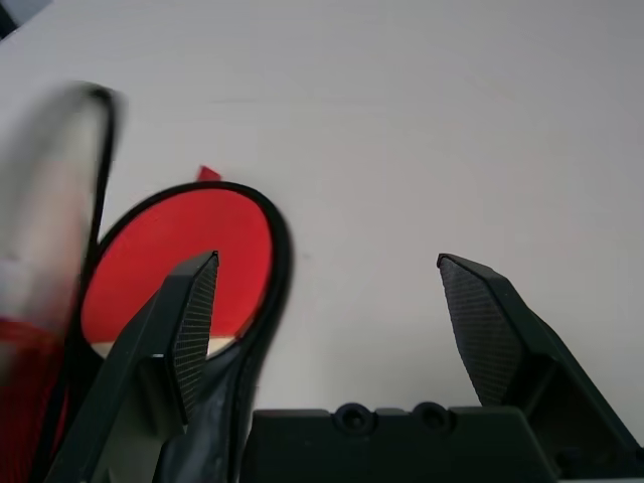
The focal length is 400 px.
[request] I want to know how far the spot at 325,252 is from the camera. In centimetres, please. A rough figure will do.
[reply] 31 cm
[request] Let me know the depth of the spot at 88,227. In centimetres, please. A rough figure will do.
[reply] 37 cm
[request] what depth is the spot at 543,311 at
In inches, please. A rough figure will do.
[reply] 10 in
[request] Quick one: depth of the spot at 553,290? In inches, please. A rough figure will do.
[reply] 10 in
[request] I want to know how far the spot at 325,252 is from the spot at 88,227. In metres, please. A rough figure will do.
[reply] 0.23 m
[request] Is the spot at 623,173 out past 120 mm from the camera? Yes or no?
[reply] Yes
